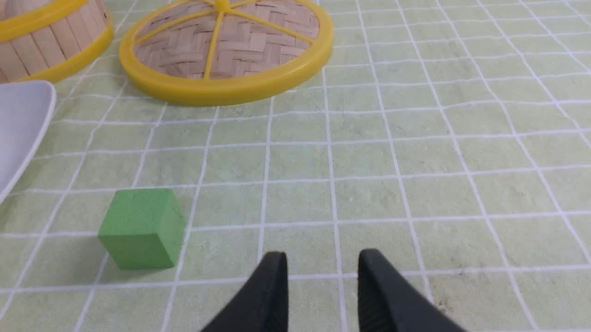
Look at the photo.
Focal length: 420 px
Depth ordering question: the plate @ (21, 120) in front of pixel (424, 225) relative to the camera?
no
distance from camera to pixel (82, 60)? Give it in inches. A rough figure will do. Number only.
17
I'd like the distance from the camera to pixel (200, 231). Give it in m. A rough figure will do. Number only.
0.27
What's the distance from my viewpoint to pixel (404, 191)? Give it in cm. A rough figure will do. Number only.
29
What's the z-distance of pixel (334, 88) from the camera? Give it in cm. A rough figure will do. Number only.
39
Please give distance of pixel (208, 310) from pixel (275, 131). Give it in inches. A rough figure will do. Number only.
6
